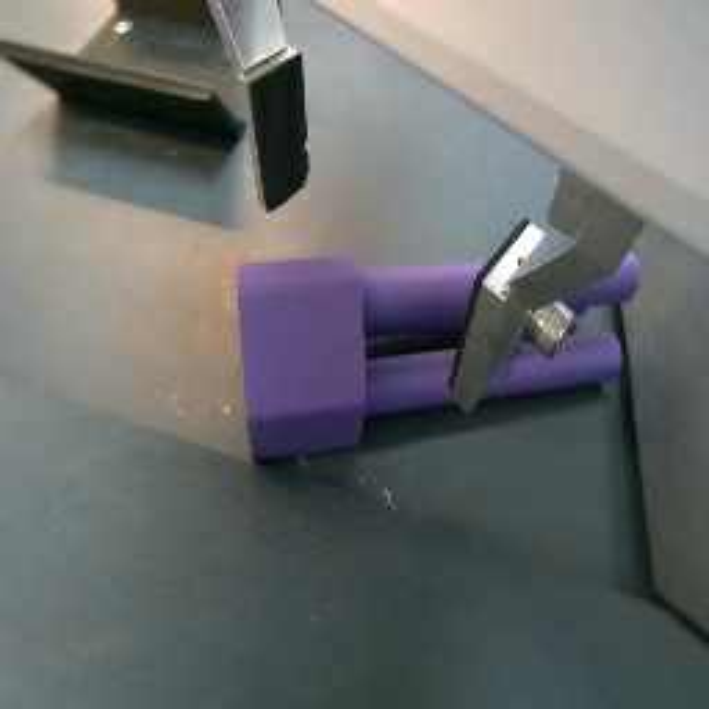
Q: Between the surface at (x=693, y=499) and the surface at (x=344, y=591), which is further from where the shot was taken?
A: The surface at (x=693, y=499)
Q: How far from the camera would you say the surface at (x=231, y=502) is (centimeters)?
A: ~12.9 cm
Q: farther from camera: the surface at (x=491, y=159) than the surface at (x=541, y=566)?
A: Yep
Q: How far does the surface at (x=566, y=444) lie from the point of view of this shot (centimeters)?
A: ~17.2 cm
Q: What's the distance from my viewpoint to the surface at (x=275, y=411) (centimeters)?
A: ~14.2 cm
